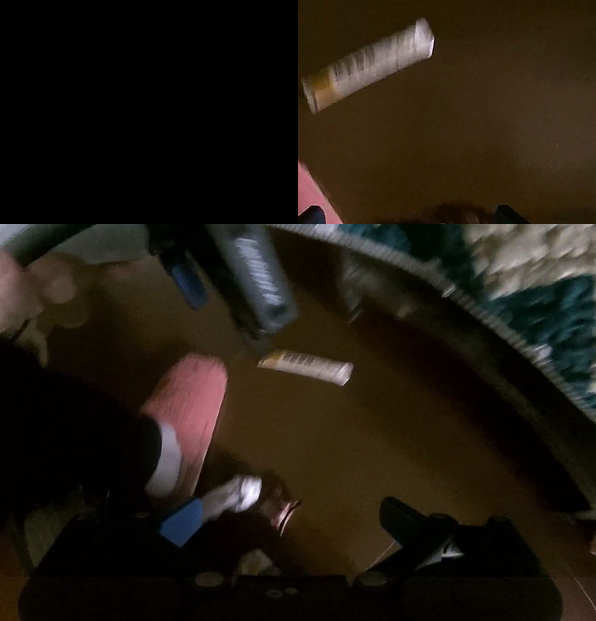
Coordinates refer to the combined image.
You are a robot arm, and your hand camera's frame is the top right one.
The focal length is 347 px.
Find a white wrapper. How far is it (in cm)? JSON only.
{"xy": [367, 65], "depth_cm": 35.7}
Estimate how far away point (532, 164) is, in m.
0.37
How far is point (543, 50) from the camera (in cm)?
35.3
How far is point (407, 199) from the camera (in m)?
0.38
